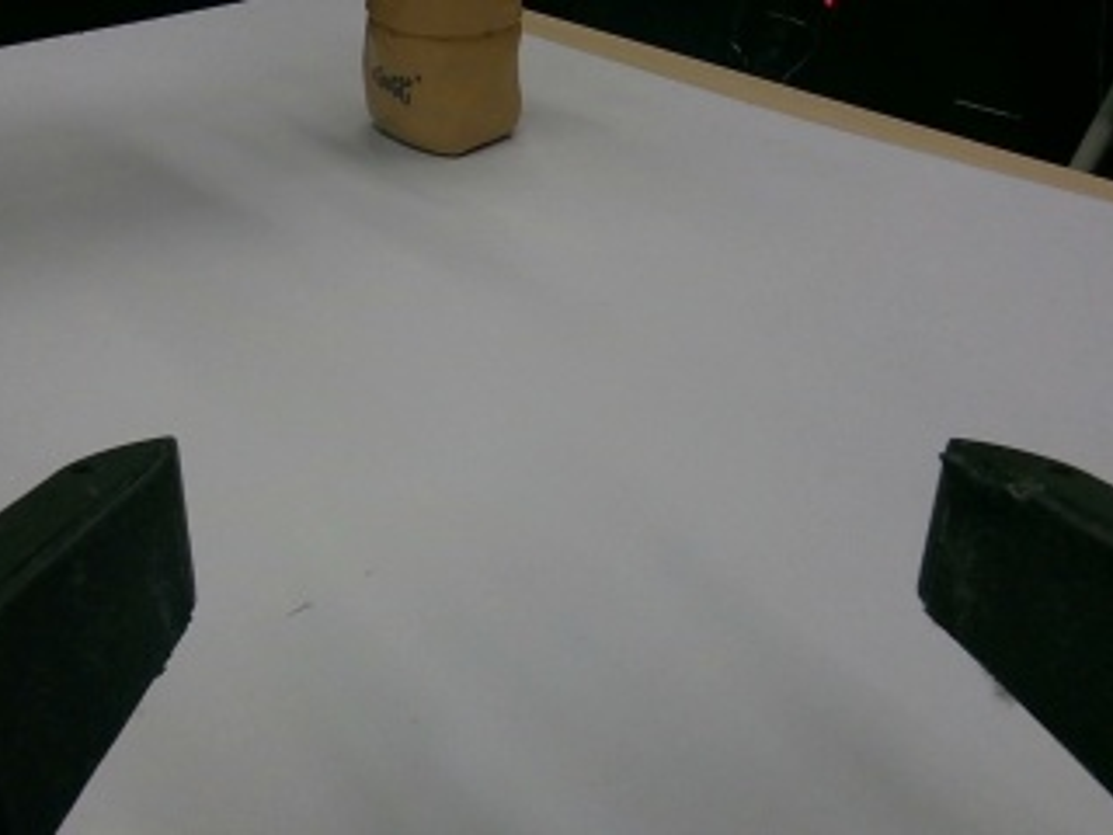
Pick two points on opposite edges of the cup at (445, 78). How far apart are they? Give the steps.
Actual size ≈ 7.9 cm
Edges: (363, 78), (516, 78)
Size in the image = 516 − 363 = 153 px
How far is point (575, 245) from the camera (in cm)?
31.8
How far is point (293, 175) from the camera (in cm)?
37.1
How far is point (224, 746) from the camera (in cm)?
16.2
